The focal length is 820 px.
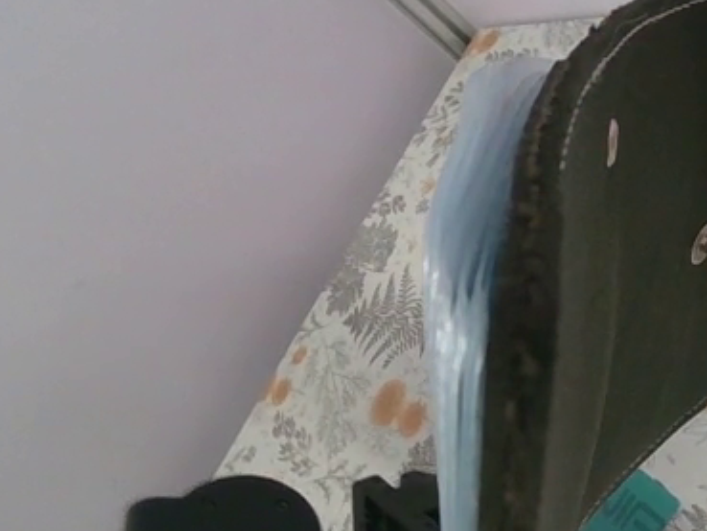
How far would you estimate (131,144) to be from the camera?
31.12 inches

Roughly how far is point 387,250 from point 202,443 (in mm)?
285

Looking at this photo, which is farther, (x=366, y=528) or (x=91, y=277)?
(x=91, y=277)

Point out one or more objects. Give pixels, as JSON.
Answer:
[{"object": "card holder", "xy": [648, 242]}]

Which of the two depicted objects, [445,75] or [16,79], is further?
[445,75]

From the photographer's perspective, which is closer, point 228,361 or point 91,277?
point 91,277

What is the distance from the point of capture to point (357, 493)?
1.326ft

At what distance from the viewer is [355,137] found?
0.88 metres

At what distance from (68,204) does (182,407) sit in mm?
223

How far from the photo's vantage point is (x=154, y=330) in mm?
827

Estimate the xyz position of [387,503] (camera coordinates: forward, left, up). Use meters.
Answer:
(0.384, -0.017, -0.112)

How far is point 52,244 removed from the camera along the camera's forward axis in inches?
30.62

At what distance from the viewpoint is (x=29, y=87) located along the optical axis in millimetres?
750

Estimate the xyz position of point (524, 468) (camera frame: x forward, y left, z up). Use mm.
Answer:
(72, -15, -18)

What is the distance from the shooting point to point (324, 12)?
0.84m

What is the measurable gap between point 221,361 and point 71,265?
0.17 meters

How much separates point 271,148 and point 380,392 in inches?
11.48

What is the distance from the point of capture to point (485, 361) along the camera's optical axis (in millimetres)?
73
